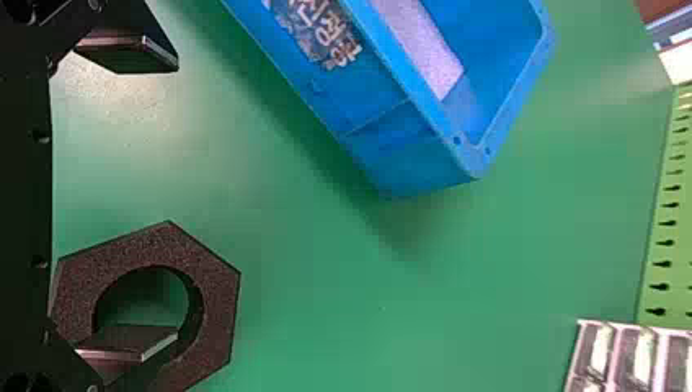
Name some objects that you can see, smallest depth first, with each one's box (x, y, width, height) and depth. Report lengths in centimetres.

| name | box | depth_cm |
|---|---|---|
| dark brown hexagonal ring | [51, 222, 189, 170] | 18.8 |
| blue plastic bin | [224, 0, 331, 196] | 23.5 |

